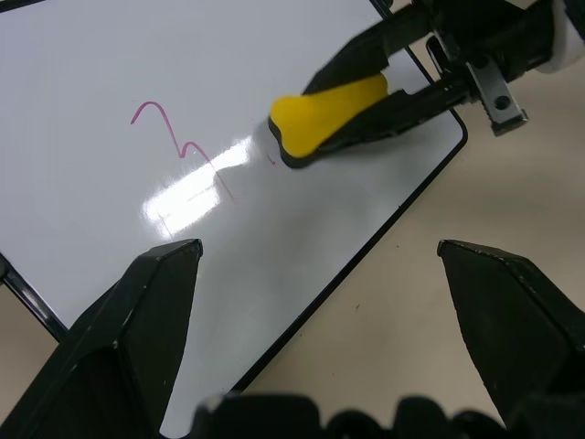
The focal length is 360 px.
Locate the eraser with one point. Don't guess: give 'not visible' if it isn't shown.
324,118
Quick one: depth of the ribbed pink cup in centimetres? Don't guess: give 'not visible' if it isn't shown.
not visible
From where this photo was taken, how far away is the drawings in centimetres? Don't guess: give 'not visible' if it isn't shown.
By my estimate, the drawings are 18 cm from the camera.
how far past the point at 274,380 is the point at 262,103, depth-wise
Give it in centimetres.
Subtracting the depth of the point at 274,380 from that of the point at 262,103 gives 4 cm.
